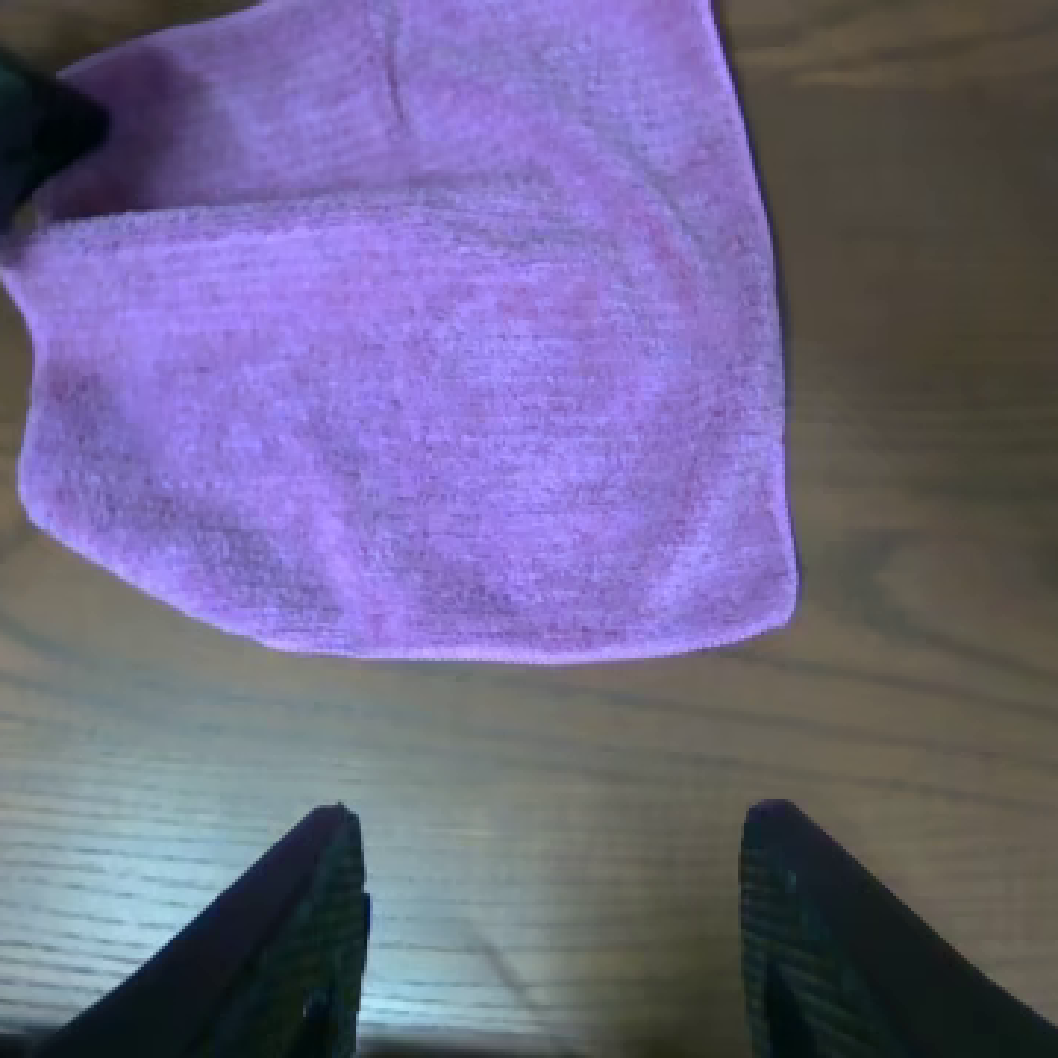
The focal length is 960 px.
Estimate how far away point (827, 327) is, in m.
0.363
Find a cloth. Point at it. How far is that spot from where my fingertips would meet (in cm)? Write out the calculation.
Where the fingertips would meet: pixel (538, 875), depth ≈ 9.5 cm
Cloth: pixel (389, 280), depth ≈ 37.1 cm
Ahead = object depth - fingertip depth = 37.1 - 9.5 = 27.6 cm
Right of the fingertips ≈ -5.9 cm
Down from the fingertips ≈ -13.0 cm
Straight-line distance = √(ahead² + right² + down²) = √(27.6² + (-5.9)² + (-13.0)²) = 31.1 cm
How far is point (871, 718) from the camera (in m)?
0.340
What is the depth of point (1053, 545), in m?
0.346
